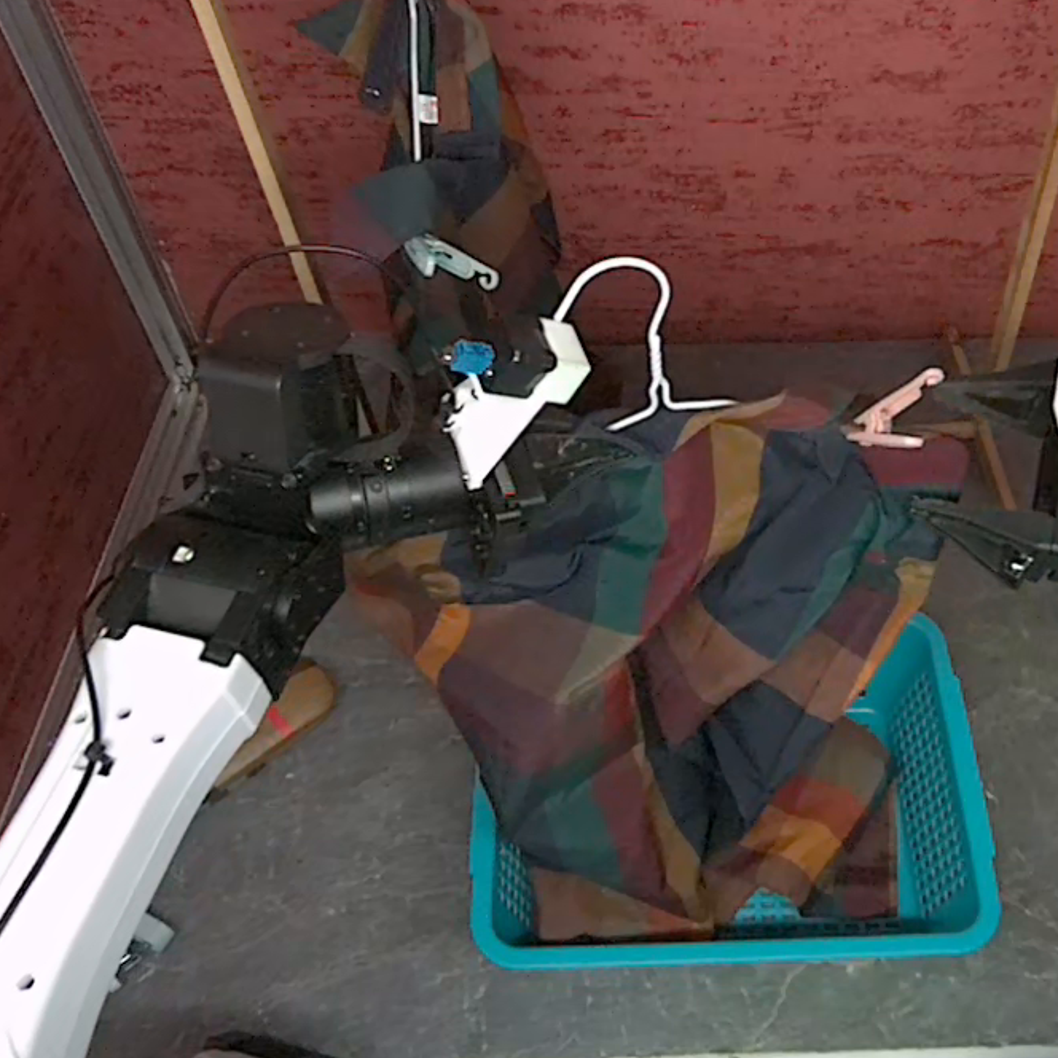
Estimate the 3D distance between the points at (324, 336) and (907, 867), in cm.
60.6
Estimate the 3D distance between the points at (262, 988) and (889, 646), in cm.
51.8
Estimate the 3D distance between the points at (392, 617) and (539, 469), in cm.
24.6
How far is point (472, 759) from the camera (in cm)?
76.1
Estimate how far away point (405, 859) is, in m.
0.890
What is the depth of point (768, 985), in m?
0.833
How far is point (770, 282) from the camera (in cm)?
119.3
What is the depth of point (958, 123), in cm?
103.8
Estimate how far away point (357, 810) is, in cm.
91.7
